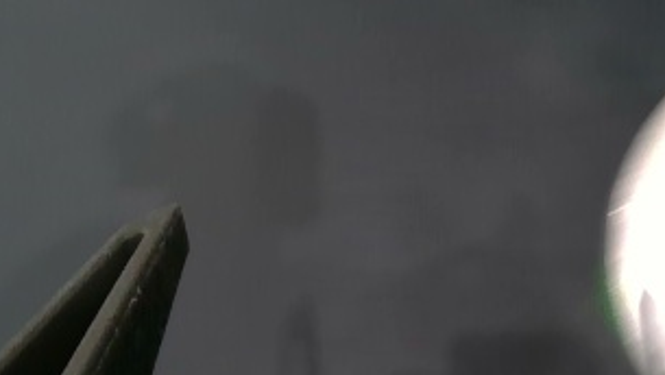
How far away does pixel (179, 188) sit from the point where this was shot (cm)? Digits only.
22.7
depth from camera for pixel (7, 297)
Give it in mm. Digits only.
228
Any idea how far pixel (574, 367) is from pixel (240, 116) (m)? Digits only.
0.127
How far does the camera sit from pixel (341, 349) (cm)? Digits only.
20.6
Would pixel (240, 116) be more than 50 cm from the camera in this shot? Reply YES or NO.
NO
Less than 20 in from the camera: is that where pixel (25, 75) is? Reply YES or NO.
YES
